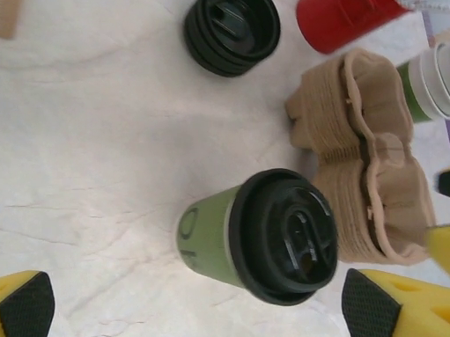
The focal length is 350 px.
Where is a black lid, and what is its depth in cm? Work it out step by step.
Position in the image: (232, 25)
Edges: (197, 1), (270, 55)
Apparent size = sqrt((270 - 197)^2 + (55 - 1)^2) = 91 px
Actual size ≈ 8.5 cm
Depth = focal length * actual size / apparent size = 350 * 8.5 / 91 = 32.7 cm
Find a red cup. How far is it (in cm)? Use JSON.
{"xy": [353, 3], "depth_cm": 40.4}
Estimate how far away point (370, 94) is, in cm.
38.3
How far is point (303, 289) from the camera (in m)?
0.206
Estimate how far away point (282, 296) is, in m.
0.214
